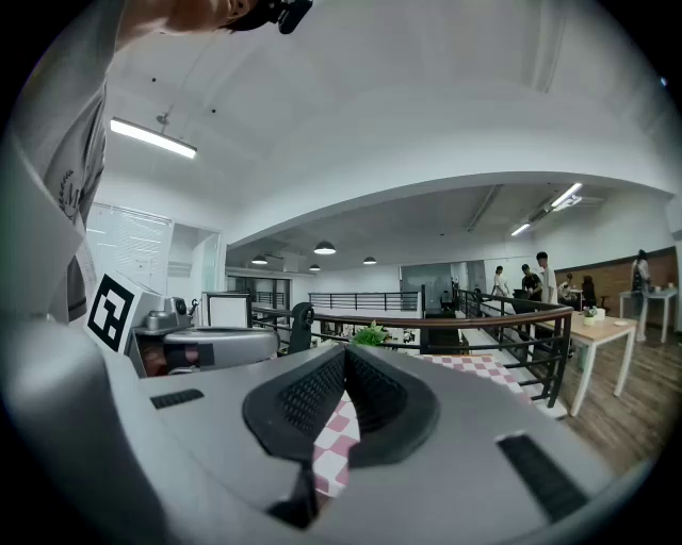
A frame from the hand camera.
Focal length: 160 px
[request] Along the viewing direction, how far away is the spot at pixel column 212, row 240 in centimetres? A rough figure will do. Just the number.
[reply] 279
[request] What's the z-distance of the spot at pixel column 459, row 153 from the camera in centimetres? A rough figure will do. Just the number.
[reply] 105
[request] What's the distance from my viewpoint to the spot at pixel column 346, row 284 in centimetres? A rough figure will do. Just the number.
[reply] 738
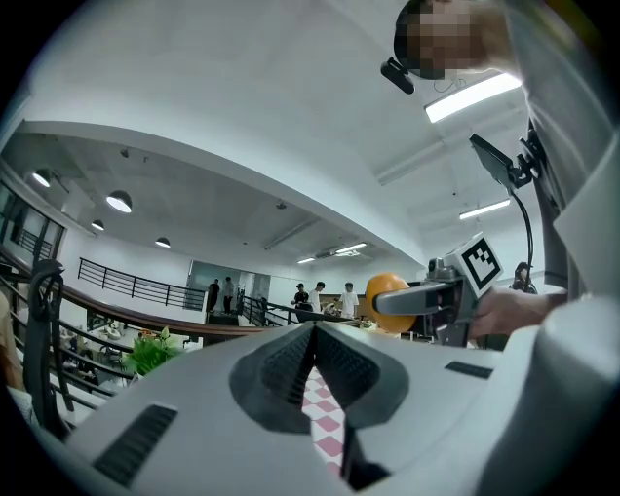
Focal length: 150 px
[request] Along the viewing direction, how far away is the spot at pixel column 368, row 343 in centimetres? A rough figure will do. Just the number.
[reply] 7
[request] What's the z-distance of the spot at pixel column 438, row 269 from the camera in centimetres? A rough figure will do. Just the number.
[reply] 17
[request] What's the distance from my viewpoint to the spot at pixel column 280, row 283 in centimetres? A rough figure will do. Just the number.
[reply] 546
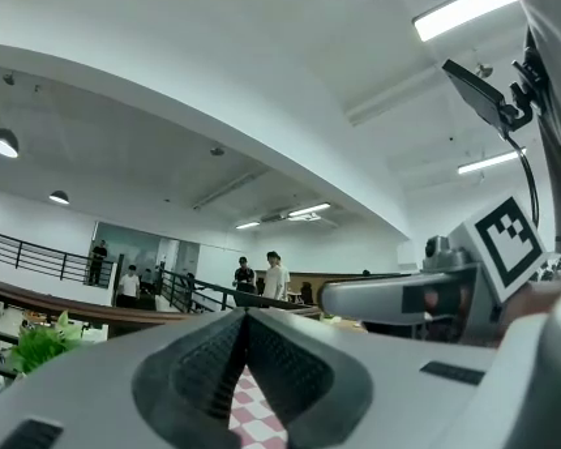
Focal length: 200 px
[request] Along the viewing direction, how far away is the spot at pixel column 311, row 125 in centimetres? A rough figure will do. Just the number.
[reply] 192
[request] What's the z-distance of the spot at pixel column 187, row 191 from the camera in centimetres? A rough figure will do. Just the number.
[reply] 479
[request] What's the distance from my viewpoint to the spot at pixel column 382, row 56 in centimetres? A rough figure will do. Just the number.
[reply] 184
